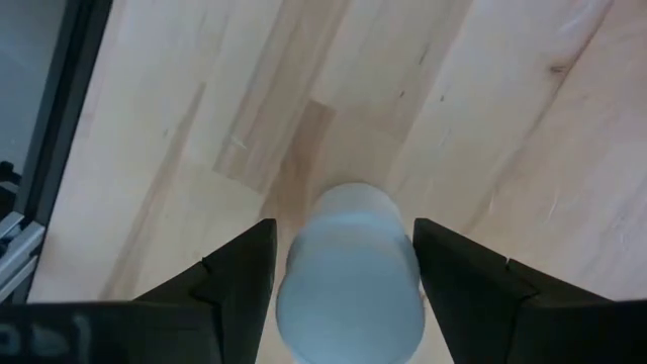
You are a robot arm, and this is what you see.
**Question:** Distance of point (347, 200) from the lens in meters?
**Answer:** 0.110 meters

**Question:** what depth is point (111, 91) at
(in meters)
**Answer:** 0.136 meters

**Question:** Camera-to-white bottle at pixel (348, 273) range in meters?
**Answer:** 0.081 meters

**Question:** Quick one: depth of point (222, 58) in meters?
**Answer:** 0.129 meters

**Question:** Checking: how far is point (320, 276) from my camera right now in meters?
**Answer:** 0.081 meters

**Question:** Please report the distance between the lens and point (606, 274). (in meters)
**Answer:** 0.131 meters

